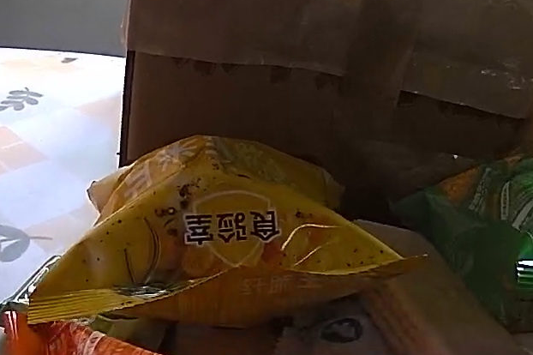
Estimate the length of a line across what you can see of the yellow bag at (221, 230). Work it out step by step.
Physical span ~ 7.2 cm
Endpoints: (220, 325), (223, 139)
Apparent span = sqrt((223 - 220)**2 + (325 - 139)**2) = 186 px
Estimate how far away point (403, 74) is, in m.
0.276
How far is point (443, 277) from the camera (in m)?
0.254
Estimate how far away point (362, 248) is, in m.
0.222
